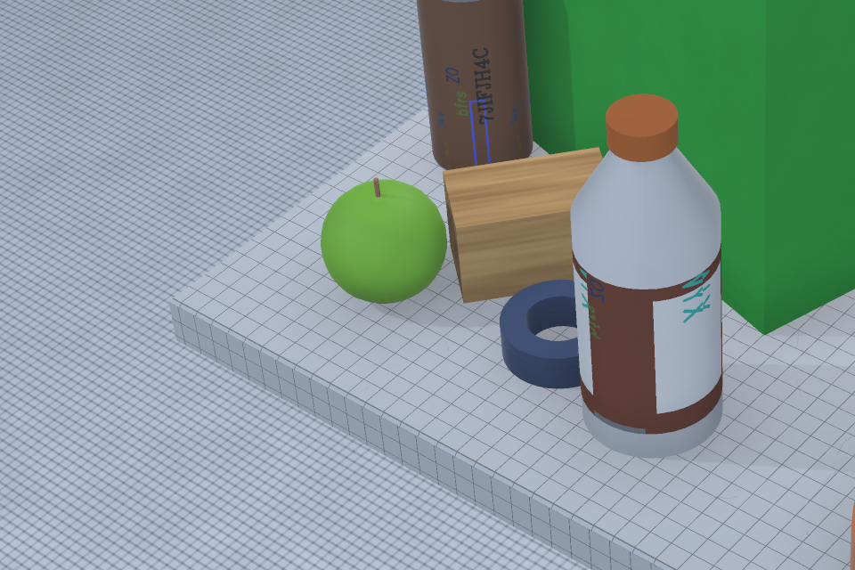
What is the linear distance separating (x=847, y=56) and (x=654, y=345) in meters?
0.157

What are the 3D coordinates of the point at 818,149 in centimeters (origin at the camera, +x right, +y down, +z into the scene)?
(17.7, -6.1, 108.0)

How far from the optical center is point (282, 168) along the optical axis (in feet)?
7.902

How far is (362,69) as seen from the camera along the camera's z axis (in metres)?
2.529

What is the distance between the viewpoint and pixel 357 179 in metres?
1.251

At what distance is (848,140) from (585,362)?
160 mm

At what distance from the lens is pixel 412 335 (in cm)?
115.3

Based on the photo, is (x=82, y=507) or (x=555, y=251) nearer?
(x=555, y=251)

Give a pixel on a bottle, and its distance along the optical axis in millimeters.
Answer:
(647, 289), 1011 millimeters

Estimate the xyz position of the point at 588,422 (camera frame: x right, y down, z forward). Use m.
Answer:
(0.073, 0.063, 1.089)

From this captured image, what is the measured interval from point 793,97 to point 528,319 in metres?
0.171

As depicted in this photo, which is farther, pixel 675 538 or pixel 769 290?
pixel 769 290

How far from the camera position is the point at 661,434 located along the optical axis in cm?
106.6

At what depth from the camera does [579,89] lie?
46.97 inches

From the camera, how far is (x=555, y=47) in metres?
1.197

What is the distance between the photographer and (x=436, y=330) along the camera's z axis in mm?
1154

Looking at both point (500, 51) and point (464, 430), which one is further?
point (500, 51)

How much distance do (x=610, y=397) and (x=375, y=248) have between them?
0.146 m
